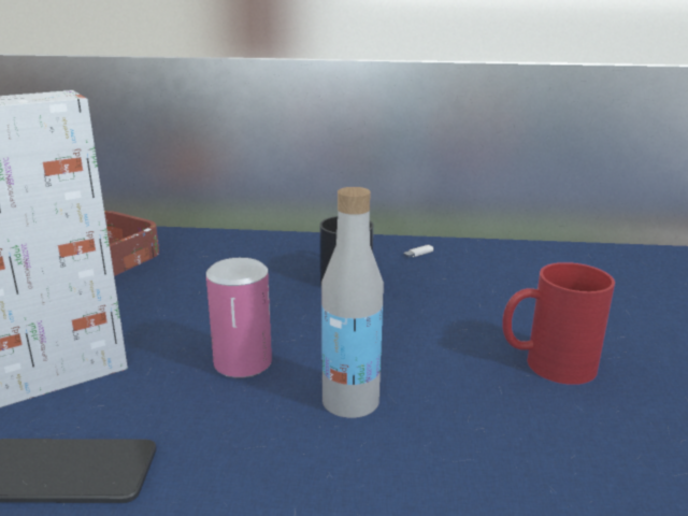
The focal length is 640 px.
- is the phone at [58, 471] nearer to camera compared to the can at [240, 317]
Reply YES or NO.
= YES
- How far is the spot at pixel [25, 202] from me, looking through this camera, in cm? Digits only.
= 61.0
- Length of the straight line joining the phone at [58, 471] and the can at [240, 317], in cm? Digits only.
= 22.2
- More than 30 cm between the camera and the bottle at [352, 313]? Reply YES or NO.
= YES
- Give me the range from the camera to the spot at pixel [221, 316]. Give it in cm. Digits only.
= 68.4
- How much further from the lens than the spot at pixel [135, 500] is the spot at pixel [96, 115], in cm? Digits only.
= 63.6
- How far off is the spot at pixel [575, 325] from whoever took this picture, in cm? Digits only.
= 68.3
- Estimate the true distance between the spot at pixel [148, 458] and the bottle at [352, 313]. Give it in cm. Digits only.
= 22.8
